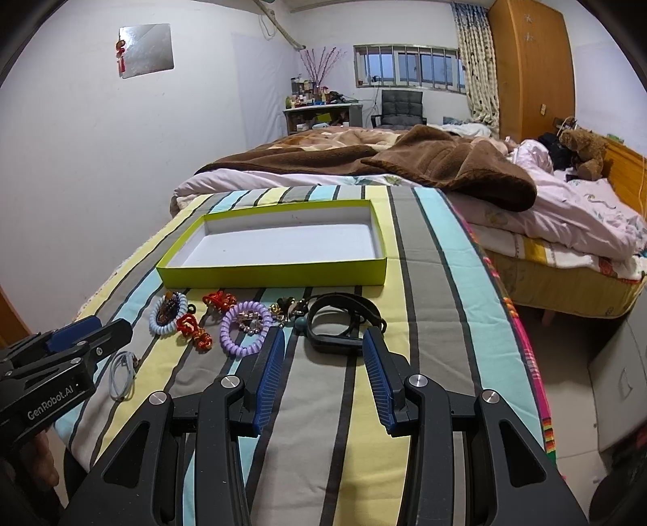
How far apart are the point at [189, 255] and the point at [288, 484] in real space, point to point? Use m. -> Looks like 0.330 m.
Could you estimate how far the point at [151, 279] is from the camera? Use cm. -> The camera is 30.1 cm from the point at [151, 279].
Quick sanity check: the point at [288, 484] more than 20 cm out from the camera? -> nope
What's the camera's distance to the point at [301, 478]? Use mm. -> The camera is 116 mm from the point at [301, 478].
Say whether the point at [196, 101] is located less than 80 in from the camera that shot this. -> yep
